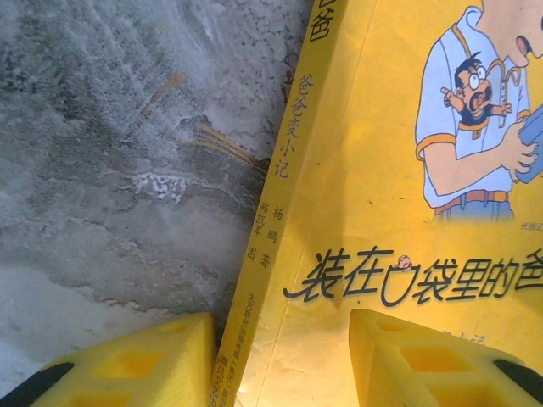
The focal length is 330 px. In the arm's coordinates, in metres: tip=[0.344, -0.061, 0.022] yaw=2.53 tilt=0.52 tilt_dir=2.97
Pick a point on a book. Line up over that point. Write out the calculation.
Book: pixel (382, 170)
Spot straight below the gripper: (280, 329)
Error right in the image ~ 0.026 m
Error up in the image ~ 0.044 m
Image right, in the arm's axes = (cos(yaw), sin(yaw)) = (cos(2.53), sin(2.53)) = (-0.819, 0.574)
Image up, in the arm's axes = (-sin(yaw), cos(yaw)) = (-0.574, -0.819)
Move = error right * image right + error up * image up = 0.026 * (-0.819, 0.574) + 0.044 * (-0.574, -0.819) = (-0.047, -0.021) m
New position = tip + move = (0.344, -0.061) + (-0.047, -0.021) = (0.297, -0.082) m
Length of the move = sqrt((-0.047)**2 + (-0.021)**2) = 0.051 m
Lined up before moving (within 0.02 m)? 0.051 >= 0.02, so no
